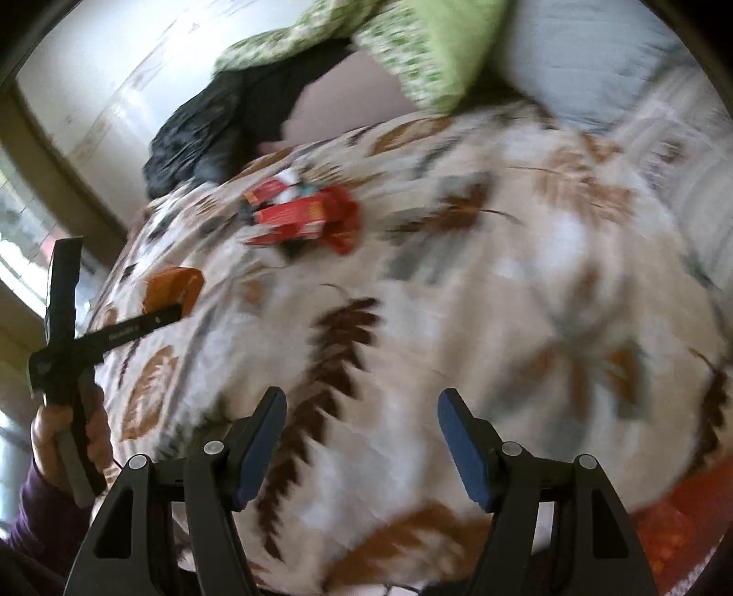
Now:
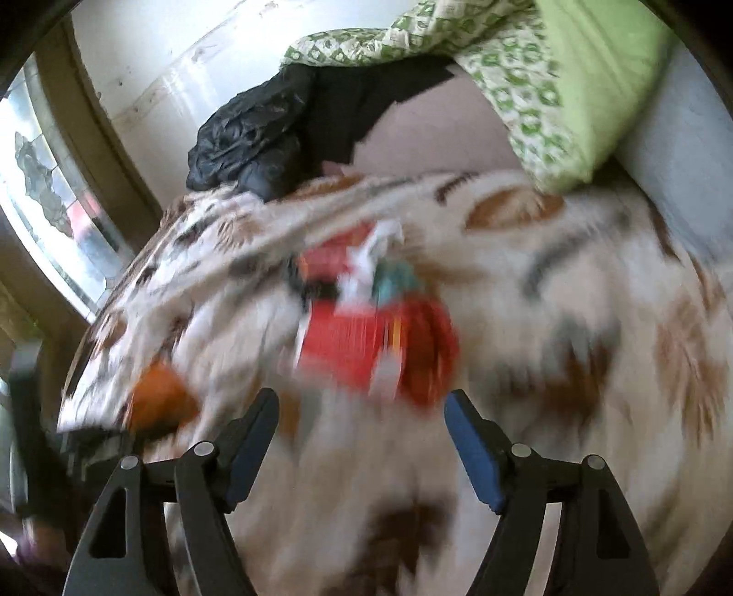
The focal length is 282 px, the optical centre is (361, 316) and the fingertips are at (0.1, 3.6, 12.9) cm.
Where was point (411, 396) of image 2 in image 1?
[334, 247]
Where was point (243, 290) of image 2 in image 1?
[211, 239]
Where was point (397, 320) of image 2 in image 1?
[315, 201]
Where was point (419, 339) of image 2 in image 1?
[334, 211]
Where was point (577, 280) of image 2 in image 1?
[455, 157]
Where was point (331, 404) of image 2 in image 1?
[283, 276]
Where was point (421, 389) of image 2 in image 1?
[339, 240]
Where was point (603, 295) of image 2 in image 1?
[475, 160]
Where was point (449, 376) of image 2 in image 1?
[359, 231]
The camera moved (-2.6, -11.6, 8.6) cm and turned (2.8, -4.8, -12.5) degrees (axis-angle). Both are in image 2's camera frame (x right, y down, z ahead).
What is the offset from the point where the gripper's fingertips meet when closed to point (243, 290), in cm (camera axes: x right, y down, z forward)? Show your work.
Same point in image 1: (211, 239)
Lens distortion: too large to triangulate
Depth ≈ 33.1 cm
Right of the camera ≈ -14.7 cm
Down from the camera ≈ -3.2 cm
Offset = (right, down, depth) - fingertips = (-14.7, -3.2, 33.1) - (0.1, 3.6, 12.9) = (-14.8, -6.8, 20.2) cm
Between the fingers? no
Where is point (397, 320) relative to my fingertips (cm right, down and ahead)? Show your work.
Same point in image 1: (315, 201)
Lens distortion: too large to triangulate
Depth ≈ 20.0 cm
Right of the camera = (x - centre x) · depth / focal length = (397 - 361) · 20.0 / 282 = 2.6 cm
Down from the camera = (y - centre y) · depth / focal length = (320 - 316) · 20.0 / 282 = 0.3 cm
Offset = (right, down, depth) - fingertips = (2.6, 0.3, 20.0) - (0.1, 3.6, 12.9) = (2.5, -3.3, 7.1) cm
Between the fingers? no
